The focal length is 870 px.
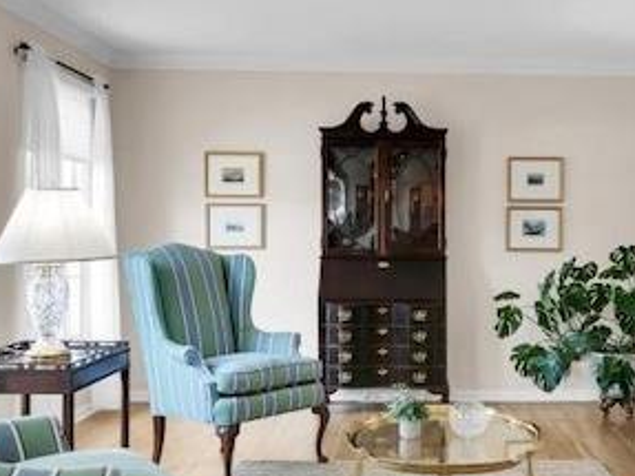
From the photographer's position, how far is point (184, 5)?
5.14m

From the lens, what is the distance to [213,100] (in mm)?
6570

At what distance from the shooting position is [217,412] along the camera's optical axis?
14.1ft

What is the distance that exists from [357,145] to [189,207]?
1351 mm

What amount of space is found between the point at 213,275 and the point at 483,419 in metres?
2.11

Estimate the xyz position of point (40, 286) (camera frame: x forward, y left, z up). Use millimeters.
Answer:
(4071, 1188, -219)

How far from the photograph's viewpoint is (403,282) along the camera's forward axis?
5994 millimetres

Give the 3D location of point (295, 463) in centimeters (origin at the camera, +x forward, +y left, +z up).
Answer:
(474, 11, -122)

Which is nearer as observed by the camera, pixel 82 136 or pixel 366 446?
pixel 366 446

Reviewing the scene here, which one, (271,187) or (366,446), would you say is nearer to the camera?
(366,446)

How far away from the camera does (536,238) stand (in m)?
6.26

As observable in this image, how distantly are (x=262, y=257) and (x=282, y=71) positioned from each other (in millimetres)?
1357

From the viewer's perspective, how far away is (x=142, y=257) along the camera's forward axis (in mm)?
4655

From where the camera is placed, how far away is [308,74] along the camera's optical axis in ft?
21.2

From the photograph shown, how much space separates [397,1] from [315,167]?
6.20 ft

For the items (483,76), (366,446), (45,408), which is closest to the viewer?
(366,446)

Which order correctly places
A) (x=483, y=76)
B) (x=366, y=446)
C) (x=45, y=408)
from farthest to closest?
(x=483, y=76) > (x=45, y=408) > (x=366, y=446)

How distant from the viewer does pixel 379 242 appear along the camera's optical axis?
19.8ft

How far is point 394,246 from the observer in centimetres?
603

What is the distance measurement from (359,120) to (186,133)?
4.25 feet

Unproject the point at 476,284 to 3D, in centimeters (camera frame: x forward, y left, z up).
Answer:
(631, -117, -34)

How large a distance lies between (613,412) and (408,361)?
1.49 meters
